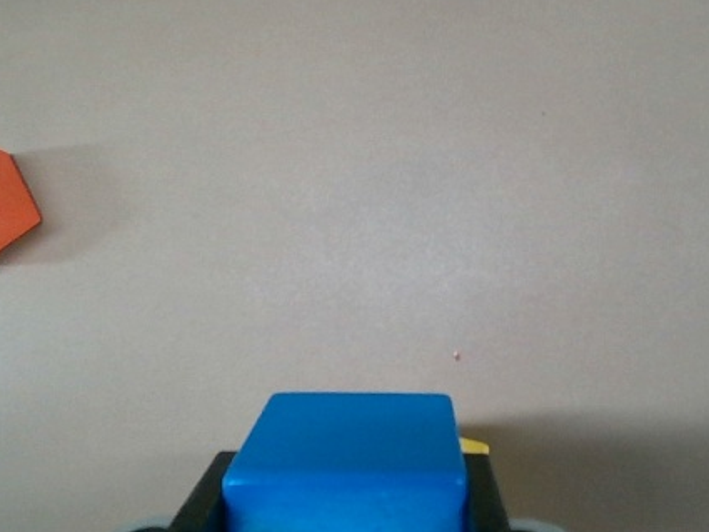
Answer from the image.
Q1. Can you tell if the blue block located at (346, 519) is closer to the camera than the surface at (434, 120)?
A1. Yes.

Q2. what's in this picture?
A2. a gripper seems to be holding a blue block over a plain light surface, with part of an orange-red object at the left edge and a bit of yellow showing near the bottom.

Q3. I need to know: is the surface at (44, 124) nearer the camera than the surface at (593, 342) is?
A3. No.

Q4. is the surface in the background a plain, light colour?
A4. yes, it's a plain light greyish surface.

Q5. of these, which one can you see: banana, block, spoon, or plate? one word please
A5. block

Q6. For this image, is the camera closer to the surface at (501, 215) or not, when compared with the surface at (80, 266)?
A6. Yes.

